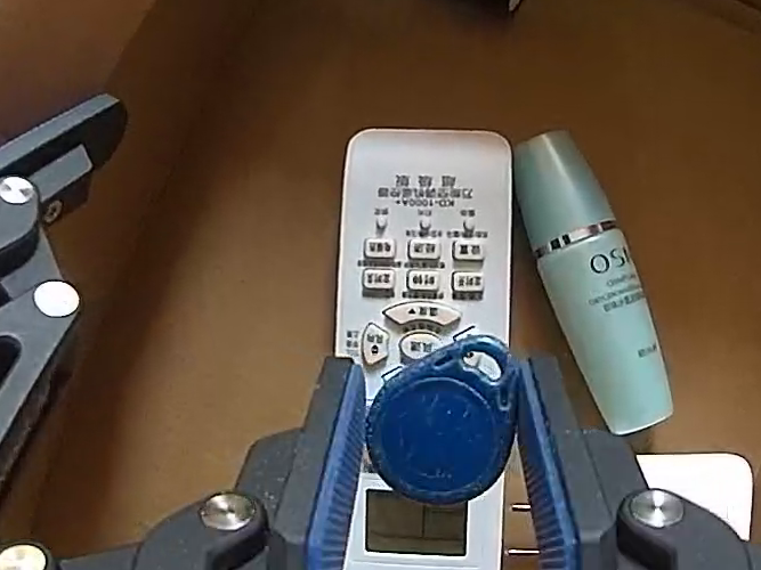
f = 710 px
Question: Is the blue key fob thinner than 70 mm in width?
A: No
B: Yes
Answer: B

Question: On screen, must the white remote move down or up to reach the blue key fob?
A: down
B: up
Answer: A

Question: With the camera as the reference point, is the blue key fob farther or closer than the white remote?
A: farther
B: closer
Answer: B

